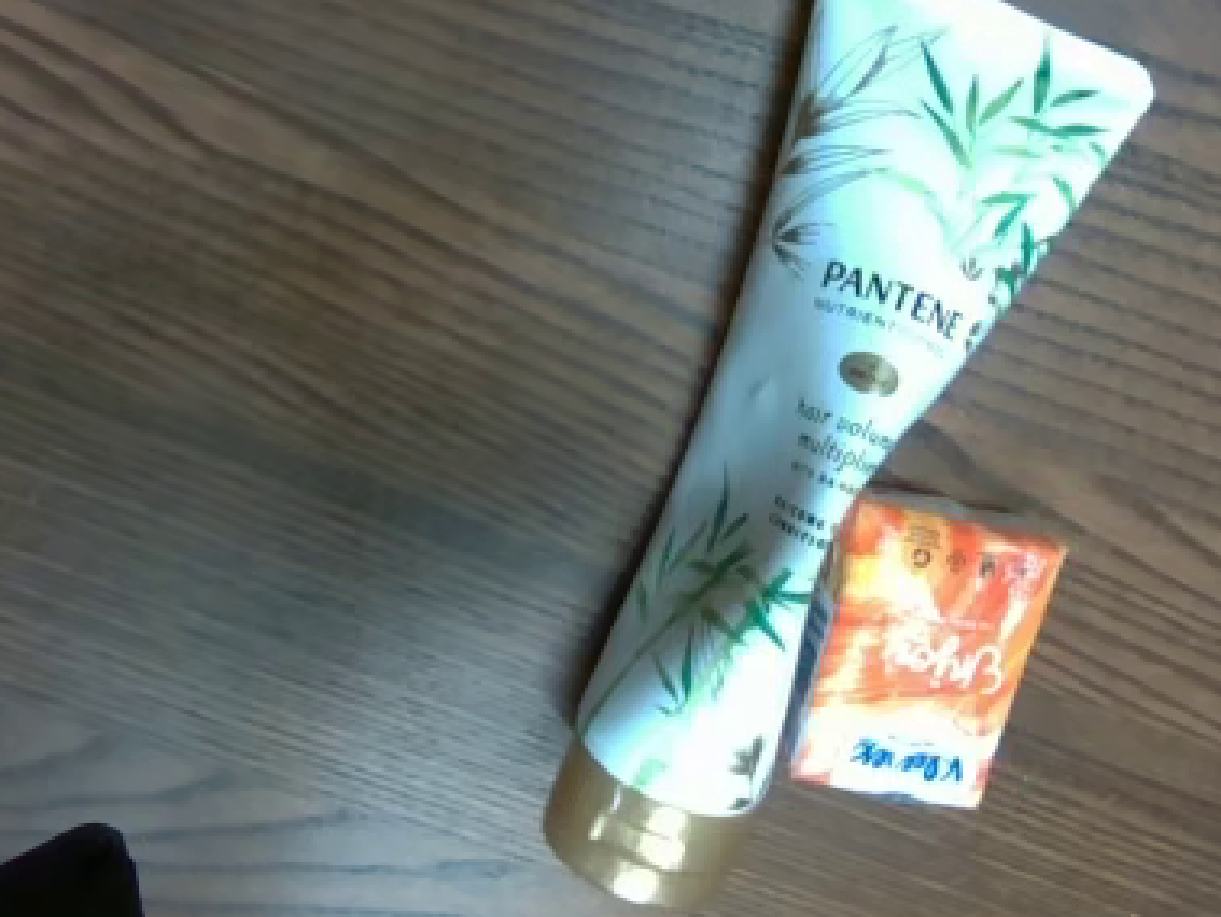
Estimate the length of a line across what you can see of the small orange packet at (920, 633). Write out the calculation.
True size: about 7.6 cm
Edges: (865, 793), (965, 507)
Apparent size = sqrt((965 - 865)^2 + (793 - 507)^2) = 303 px
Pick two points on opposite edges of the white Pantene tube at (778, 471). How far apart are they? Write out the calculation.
True size: about 20.8 cm
Edges: (592, 875), (996, 2)
Apparent size = sqrt((996 - 592)^2 + (875 - 2)^2) = 962 px
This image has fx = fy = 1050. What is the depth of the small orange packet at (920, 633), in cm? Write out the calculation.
Distance = focal length * true size / apparent size = 1050 * 7.6 / 303 = 26.3 cm
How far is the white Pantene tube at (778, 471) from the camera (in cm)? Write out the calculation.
Distance = focal length * true size / apparent size = 1050 * 20.8 / 962 = 22.7 cm
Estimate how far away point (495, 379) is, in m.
0.25
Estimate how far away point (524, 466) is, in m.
0.26
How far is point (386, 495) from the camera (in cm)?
25.6
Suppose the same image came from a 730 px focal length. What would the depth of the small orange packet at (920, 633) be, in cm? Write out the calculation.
Distance = focal length * true size / apparent size = 730 * 7.6 / 303 = 18.3 cm
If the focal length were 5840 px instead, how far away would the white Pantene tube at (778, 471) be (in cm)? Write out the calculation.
Distance = focal length * true size / apparent size = 5840 * 20.8 / 962 = 126.3 cm
